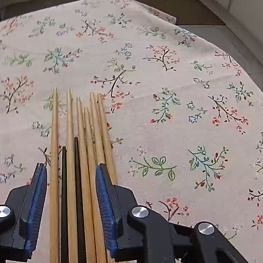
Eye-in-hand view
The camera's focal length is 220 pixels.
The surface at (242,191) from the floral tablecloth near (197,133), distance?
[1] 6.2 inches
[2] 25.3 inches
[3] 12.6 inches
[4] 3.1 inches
4
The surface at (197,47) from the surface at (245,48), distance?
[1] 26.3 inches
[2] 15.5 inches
1
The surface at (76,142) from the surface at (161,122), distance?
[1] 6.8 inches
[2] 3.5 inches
2
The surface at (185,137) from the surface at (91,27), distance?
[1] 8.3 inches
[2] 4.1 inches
1
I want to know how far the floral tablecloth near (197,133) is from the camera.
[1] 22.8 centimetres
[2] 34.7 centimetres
1
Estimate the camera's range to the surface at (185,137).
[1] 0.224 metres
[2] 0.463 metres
1
